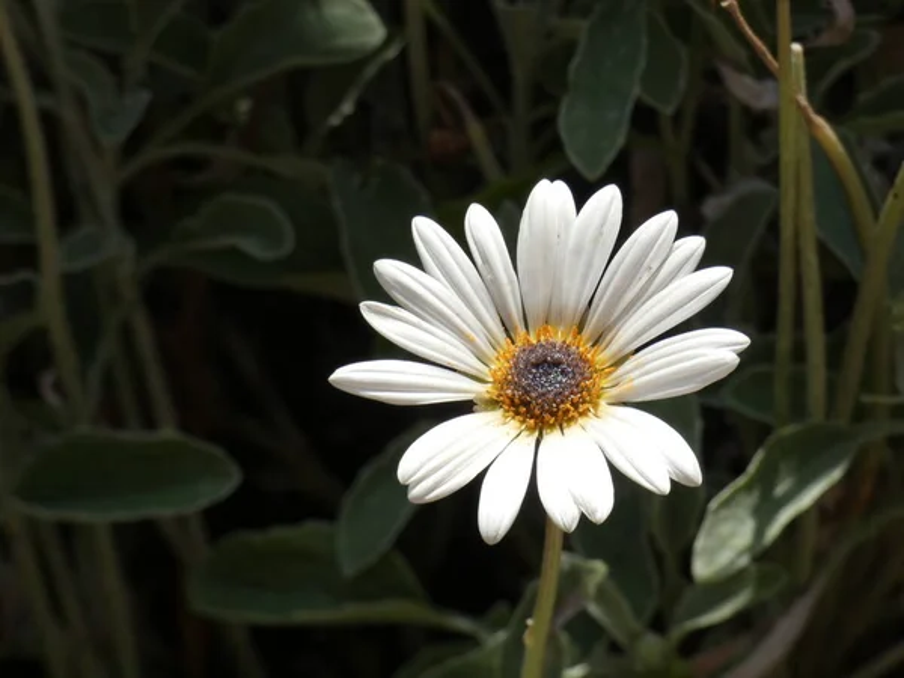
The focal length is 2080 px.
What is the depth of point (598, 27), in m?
0.33
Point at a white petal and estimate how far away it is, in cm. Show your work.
Location: (406, 383)
Edge pixels: (330, 377), (485, 389)
Apparent span = √((485 − 330)² + (389 − 377)²) = 155 px
Real span ≈ 2.0 cm
Distance = focal length × real span ÷ apparent span = 2080 × 2.0 ÷ 155 = 26.8 cm
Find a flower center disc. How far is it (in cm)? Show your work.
Location: (547, 380)
Edge pixels: (493, 381), (601, 377)
Apparent span = √((601 − 493)² + (381 − 377)²) = 108 px
Real span ≈ 1.5 cm
Distance = focal length × real span ÷ apparent span = 2080 × 1.5 ÷ 108 = 28.9 cm
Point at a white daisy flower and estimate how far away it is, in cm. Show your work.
Location: (547, 354)
Edge pixels: (333, 384), (725, 285)
Apparent span = √((725 − 333)² + (384 − 285)²) = 404 px
Real span ≈ 5.4 cm
Distance = focal length × real span ÷ apparent span = 2080 × 5.4 ÷ 404 = 27.8 cm
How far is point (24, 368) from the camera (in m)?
0.43
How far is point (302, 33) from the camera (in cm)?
35.9
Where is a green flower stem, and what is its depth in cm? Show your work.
Location: (809, 306)
Edge pixels: (796, 44), (809, 573)
Apparent span = √((809 − 796)² + (573 − 44)²) = 529 px
Real span ≈ 7.8 cm
Distance = focal length × real span ÷ apparent span = 2080 × 7.8 ÷ 529 = 30.7 cm
